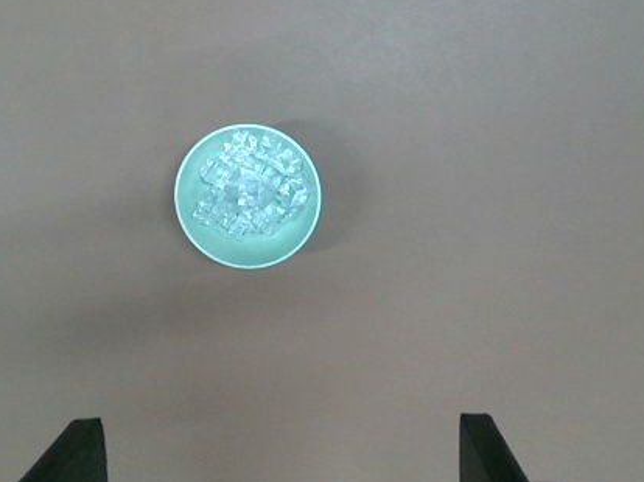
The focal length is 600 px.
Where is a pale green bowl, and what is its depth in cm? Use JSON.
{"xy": [259, 251], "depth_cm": 58.9}
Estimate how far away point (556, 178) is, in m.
0.611
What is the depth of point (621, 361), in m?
0.648
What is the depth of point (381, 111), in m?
0.596
